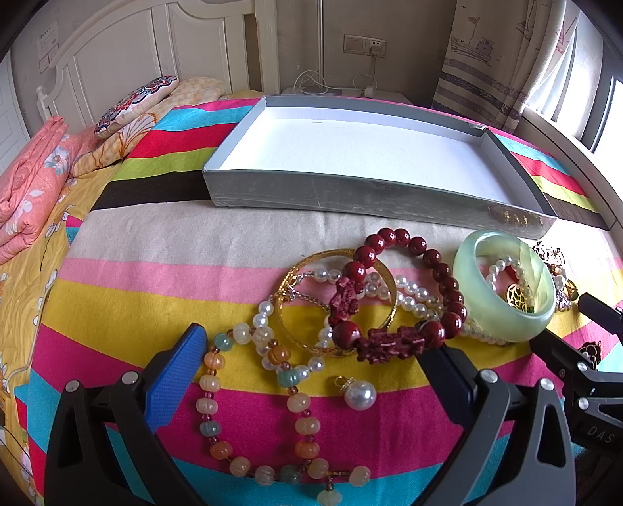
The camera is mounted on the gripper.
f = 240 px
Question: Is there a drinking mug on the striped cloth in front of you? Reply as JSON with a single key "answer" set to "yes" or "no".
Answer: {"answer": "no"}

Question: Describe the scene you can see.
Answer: A pile of beaded bracelets, pearls and bangles lies on a brightly coloured cloth, with a shallow open box behind it. My black gripper parts reach in from the lower edges of the view. In the background there is a bed with a white headboard, a wall socket and a curtained window.

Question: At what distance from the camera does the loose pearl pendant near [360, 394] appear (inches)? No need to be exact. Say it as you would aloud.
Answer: Three inches.

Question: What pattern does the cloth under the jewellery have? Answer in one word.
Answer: Striped

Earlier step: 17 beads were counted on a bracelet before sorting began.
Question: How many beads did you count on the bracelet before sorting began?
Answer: I counted 17 beads on the bracelet.

